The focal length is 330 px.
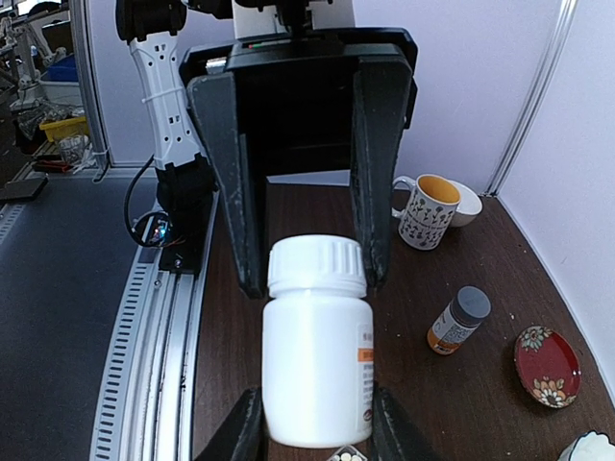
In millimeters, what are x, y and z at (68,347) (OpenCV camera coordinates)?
(-347, 170, 353)

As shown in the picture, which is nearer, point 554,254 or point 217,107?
point 217,107

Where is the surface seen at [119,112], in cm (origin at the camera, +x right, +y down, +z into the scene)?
(-41.7, -25.0, 59.1)

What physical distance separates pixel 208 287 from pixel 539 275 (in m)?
0.67

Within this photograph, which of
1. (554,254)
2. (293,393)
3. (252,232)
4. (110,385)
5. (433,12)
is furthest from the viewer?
(554,254)

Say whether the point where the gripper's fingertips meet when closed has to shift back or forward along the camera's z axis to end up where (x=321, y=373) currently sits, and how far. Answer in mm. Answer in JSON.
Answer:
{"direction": "back", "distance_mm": 17}

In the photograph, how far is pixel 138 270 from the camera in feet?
1.56

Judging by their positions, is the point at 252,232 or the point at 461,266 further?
the point at 461,266

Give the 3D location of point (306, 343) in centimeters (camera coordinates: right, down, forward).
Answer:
(-0.2, 2.9, 7.8)

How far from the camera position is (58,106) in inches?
26.86

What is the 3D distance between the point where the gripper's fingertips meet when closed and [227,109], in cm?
9.9

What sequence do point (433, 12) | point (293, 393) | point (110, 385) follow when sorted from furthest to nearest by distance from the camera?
point (433, 12)
point (110, 385)
point (293, 393)

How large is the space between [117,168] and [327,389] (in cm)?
76.5

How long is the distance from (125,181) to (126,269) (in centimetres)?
25.3

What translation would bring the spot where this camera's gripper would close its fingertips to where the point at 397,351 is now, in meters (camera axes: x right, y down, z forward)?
(0.121, 0.123, 0.343)

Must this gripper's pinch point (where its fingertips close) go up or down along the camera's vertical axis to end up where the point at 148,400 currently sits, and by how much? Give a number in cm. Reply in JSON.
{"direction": "down", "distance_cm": 16.1}

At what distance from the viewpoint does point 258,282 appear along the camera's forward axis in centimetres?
9.7

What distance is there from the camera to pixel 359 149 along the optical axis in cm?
9.9

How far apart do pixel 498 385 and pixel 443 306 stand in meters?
0.16

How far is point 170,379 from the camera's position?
0.36 metres

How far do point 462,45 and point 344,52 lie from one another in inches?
25.16

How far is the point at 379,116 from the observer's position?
0.10m

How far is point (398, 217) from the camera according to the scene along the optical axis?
0.62 meters

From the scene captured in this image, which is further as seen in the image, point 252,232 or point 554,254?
point 554,254

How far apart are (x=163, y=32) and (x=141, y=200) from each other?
14.01 inches

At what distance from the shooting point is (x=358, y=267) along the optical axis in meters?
0.09

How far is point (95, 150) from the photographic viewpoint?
61.9 centimetres
